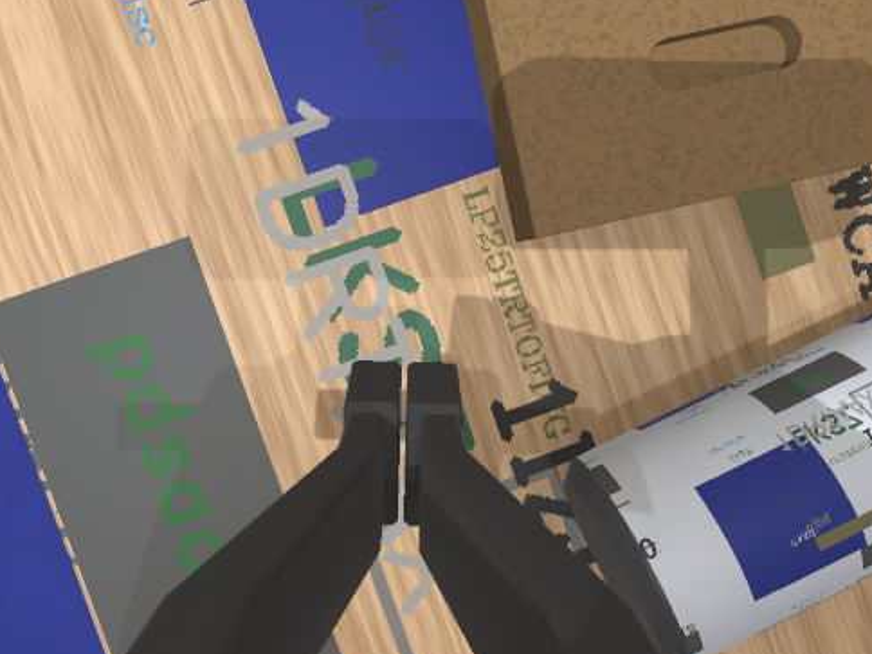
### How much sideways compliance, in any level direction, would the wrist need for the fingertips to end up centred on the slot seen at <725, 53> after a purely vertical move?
approximately 0.12 metres

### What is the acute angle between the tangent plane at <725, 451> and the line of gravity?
approximately 38 degrees

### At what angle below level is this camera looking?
approximately 82 degrees

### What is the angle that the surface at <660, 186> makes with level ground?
approximately 0 degrees

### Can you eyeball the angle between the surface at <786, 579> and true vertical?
approximately 76 degrees

